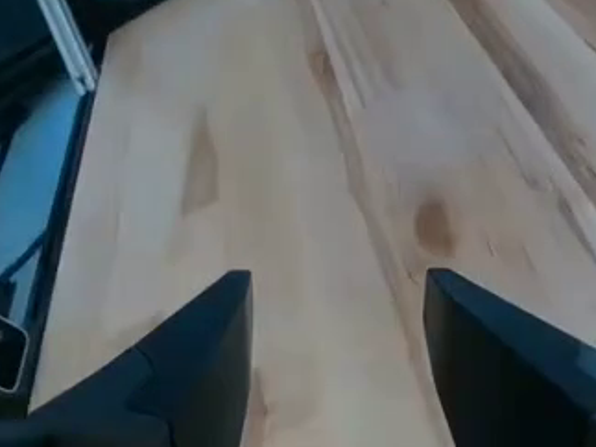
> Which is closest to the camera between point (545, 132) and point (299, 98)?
Of point (299, 98) and point (545, 132), the one nearer the lens is point (545, 132).
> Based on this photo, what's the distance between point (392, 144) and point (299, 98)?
The straight-line distance between point (392, 144) and point (299, 98) is 0.096 meters.
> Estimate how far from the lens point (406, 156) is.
From where the picture was taken, point (406, 156) is about 0.324 meters away.
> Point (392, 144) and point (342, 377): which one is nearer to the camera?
Comparing point (392, 144) and point (342, 377), the smaller distance from the camera belongs to point (342, 377).
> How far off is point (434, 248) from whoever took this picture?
Looking through the camera, point (434, 248) is about 0.280 meters away.
